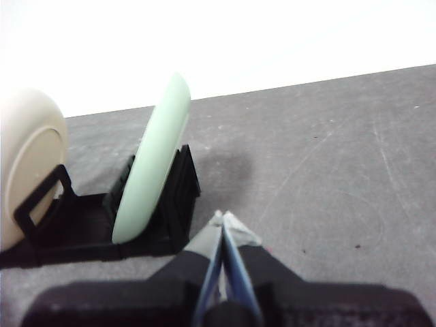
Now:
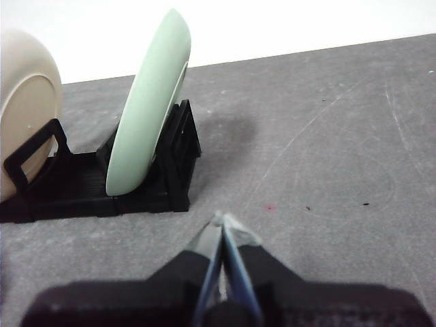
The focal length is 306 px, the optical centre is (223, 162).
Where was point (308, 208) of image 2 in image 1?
[303, 251]
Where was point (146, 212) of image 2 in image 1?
[149, 256]
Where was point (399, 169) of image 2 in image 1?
[388, 210]
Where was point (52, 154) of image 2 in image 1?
[57, 197]
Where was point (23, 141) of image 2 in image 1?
[31, 189]
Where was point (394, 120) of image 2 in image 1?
[382, 158]
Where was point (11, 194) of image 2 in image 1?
[19, 240]
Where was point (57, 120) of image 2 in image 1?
[62, 165]
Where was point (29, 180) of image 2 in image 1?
[36, 224]
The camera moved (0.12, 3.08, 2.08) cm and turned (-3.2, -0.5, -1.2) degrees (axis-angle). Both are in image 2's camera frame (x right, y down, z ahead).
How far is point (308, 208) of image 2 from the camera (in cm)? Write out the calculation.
In image 1: (303, 251)
Lens distortion: small
Corrected for the turn = (303, 251) rotated by (3.2, 0.5, 1.2) degrees = (303, 235)
Disparity in y = 235 - 208 = 27 px
Pixels from centre = 235 - 162 = 73 px
Depth = (focal length * move down - pixels from centre * move ahead) / disparity = (306 * 3.08 - 73 * 2.08) / 27 = (942.48 - 151.84) / 27 = 790.64 / 27 = 29.3 cm
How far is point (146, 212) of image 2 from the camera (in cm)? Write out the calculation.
In image 1: (149, 256)
Lens distortion: small
Corrected for the turn = (149, 256) rotated by (3.2, 0.5, 1.2) degrees = (151, 236)
Disparity in y = 236 - 212 = 24 px
Pixels from centre = 236 - 162 = 74 px
Depth = (focal length * move down - pixels from centre * move ahead) / disparity = (306 * 3.08 - 74 * 2.08) / 24 = (942.48 - 153.92) / 24 = 788.56 / 24 = 32.9 cm
